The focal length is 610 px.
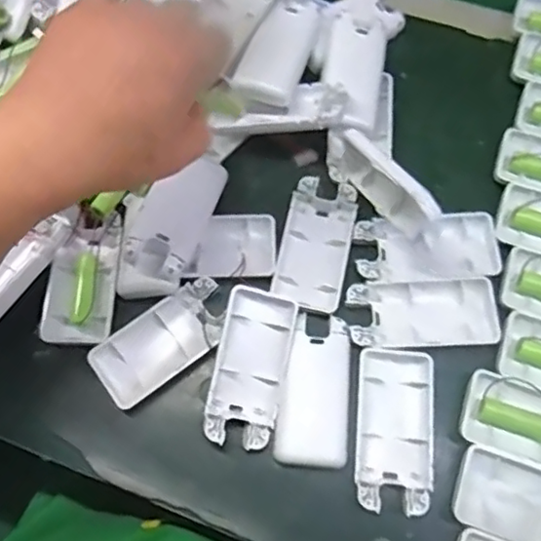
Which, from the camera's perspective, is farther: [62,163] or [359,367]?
[359,367]

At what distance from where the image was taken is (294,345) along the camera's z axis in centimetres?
39.3

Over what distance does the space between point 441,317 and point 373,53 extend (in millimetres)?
199

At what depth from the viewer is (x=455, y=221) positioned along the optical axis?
1.411ft

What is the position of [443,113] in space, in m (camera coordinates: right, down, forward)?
(0.132, -0.120, 0.467)

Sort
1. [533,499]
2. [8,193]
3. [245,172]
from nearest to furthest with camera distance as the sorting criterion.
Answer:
[8,193] → [533,499] → [245,172]

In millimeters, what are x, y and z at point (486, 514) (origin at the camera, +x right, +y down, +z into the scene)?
(128, 144, 370)

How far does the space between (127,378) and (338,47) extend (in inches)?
11.03

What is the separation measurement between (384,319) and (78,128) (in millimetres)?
244

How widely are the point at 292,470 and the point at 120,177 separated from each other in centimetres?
20.8

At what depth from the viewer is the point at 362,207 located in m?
0.426

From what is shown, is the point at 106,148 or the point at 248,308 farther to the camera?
the point at 248,308

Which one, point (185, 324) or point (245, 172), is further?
point (245, 172)

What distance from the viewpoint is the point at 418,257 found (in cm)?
42.7

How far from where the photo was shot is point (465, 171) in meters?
0.450

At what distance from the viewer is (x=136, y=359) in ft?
1.308

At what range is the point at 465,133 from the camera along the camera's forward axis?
459 millimetres

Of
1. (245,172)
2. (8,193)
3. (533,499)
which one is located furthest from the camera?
(245,172)

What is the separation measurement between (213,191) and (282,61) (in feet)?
0.349

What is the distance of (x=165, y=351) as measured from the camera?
15.67 inches

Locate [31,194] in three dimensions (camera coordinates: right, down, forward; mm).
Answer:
(-107, -34, 269)

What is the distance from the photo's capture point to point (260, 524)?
0.365m

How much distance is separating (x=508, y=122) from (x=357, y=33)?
13.0cm
